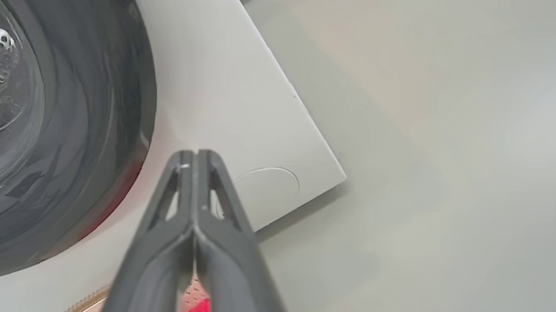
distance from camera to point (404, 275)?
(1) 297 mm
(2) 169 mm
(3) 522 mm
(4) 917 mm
3
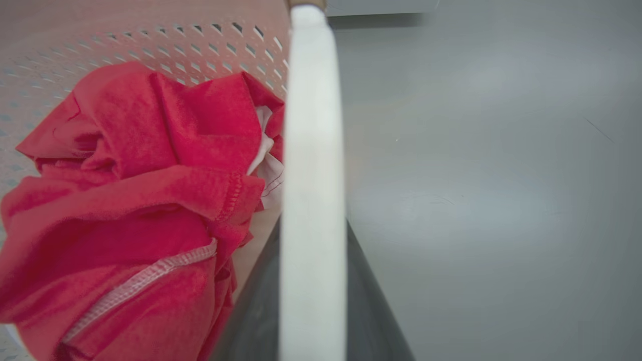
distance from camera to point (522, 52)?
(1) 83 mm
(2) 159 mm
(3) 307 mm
3
